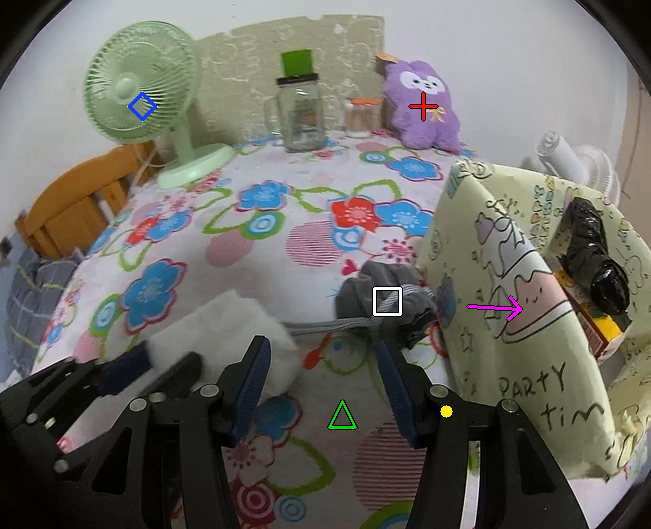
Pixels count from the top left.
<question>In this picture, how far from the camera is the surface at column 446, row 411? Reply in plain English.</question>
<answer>Seen from the camera, the surface at column 446, row 411 lies at a depth of 6.2 centimetres.</answer>
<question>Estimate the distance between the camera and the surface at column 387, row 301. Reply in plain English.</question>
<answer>The surface at column 387, row 301 sits 13.7 centimetres from the camera.</answer>
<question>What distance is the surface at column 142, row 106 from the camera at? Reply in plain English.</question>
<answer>Seen from the camera, the surface at column 142, row 106 lies at a depth of 22.6 centimetres.</answer>
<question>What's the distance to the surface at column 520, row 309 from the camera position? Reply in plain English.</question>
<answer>The depth of the surface at column 520, row 309 is 6.6 centimetres.</answer>
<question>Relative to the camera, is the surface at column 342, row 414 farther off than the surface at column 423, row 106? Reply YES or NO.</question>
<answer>NO</answer>
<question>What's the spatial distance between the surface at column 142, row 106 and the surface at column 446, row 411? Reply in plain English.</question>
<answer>The surface at column 142, row 106 and the surface at column 446, row 411 sit about 45.0 centimetres from each other.</answer>
